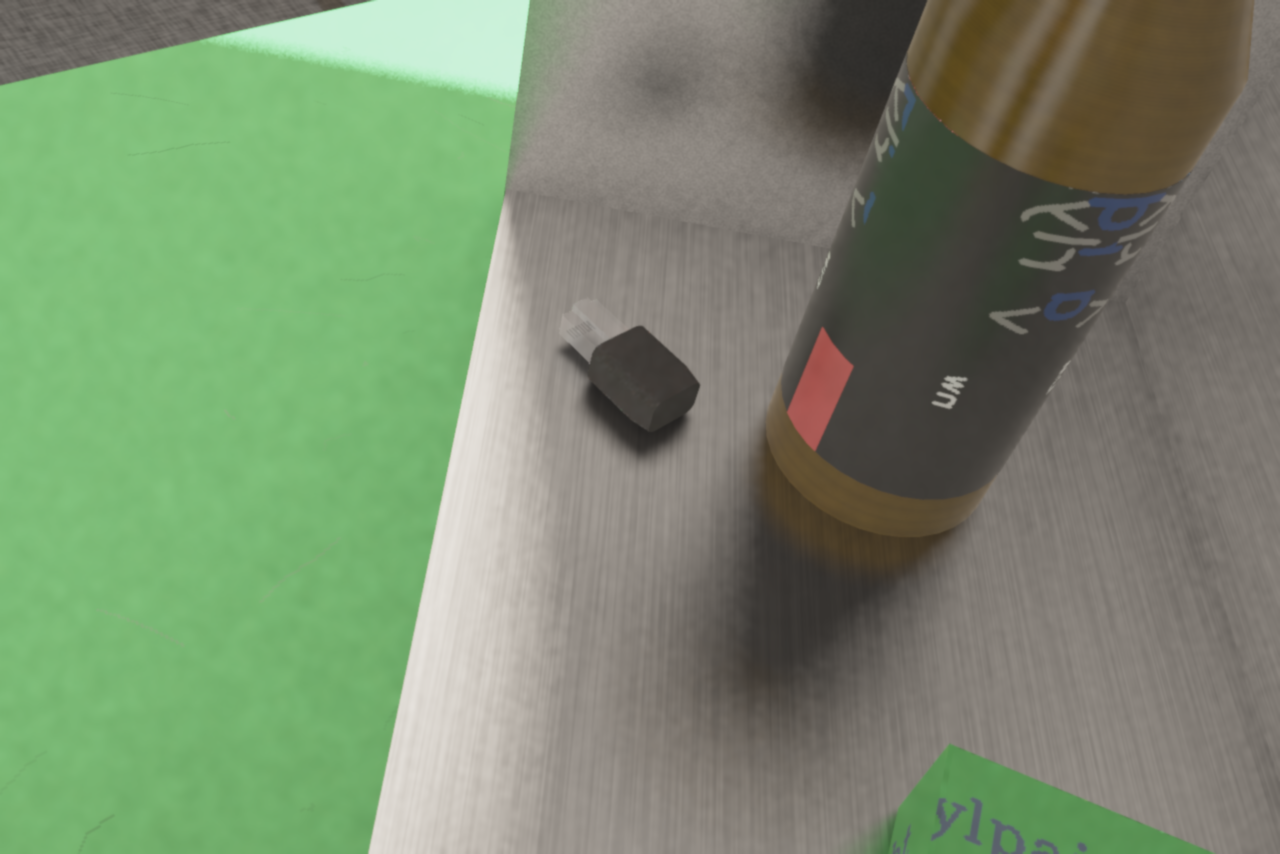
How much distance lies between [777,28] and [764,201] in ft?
0.181

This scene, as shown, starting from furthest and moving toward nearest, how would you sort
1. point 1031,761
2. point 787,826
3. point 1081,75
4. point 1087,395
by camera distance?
point 1087,395 → point 1031,761 → point 787,826 → point 1081,75

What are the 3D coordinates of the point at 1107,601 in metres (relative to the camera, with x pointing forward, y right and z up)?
(0.297, 0.113, -0.042)

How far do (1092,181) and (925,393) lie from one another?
2.36 inches

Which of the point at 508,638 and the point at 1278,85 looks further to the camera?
the point at 1278,85

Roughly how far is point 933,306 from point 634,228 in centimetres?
13.1

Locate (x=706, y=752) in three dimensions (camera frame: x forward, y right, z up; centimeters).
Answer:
(25.0, 1.4, -6.7)

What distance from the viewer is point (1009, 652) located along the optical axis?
281 millimetres

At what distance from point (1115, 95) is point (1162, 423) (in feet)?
0.533

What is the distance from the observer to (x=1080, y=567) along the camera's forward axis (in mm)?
302

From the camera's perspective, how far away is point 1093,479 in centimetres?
32.4

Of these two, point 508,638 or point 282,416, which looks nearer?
point 508,638

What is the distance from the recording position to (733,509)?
0.963 ft

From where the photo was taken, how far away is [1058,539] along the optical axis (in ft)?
1.007

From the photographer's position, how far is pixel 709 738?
252 millimetres

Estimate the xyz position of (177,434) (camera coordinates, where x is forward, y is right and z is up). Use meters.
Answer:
(0.290, -0.110, -0.002)

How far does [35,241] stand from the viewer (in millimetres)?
323

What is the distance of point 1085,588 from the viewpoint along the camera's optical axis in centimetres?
29.8

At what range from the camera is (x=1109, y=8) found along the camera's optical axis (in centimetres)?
20.2

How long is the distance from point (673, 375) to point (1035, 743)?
0.389 ft

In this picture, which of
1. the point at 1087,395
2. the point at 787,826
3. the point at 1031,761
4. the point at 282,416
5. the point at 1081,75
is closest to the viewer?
the point at 1081,75

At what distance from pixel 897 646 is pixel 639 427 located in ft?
0.269
